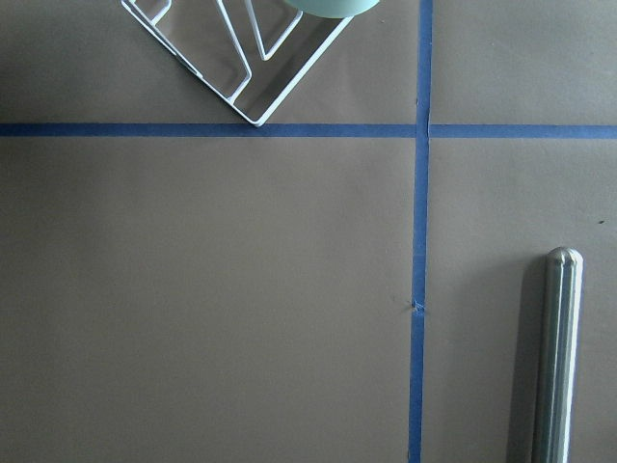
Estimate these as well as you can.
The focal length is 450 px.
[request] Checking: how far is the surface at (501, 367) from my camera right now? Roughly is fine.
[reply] about 14 inches
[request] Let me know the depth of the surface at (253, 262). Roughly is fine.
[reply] about 13 inches
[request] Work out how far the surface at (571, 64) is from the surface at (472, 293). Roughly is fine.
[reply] about 7 inches
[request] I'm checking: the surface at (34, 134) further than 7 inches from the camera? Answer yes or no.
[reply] yes
